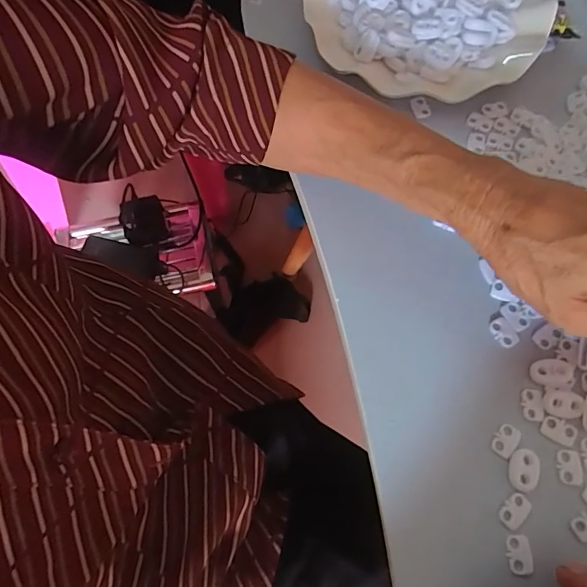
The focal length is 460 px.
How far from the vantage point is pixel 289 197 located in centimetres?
112.2

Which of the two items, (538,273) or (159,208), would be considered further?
(159,208)

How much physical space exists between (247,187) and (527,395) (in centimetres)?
102.2

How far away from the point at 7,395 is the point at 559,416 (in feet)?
0.945

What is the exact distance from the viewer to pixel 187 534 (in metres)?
0.342

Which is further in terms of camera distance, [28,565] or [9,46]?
[28,565]

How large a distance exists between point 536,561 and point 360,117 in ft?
0.825

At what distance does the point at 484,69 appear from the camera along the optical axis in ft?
1.074

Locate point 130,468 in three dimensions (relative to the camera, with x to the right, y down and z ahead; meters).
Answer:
(-0.102, 0.109, 0.283)

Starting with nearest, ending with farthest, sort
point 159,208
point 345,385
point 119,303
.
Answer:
point 119,303 → point 159,208 → point 345,385

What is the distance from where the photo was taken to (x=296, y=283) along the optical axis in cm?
102.6

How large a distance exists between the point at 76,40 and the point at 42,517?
0.239 metres

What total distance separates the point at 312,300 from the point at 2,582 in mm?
827

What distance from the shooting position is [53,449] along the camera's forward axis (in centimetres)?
23.8

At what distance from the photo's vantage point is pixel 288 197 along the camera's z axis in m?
1.123

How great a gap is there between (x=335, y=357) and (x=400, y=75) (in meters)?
0.738

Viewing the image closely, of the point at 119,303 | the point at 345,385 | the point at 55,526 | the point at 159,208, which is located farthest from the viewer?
the point at 345,385

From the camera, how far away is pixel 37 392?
0.751 ft

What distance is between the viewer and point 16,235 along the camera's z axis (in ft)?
0.772

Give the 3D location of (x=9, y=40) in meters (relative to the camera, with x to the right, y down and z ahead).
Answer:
(-0.122, -0.108, 0.195)

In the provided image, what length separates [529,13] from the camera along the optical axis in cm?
33.7

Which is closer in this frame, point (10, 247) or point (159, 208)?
point (10, 247)

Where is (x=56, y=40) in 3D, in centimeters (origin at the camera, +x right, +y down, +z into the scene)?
(-10.9, -11.6, 21.0)
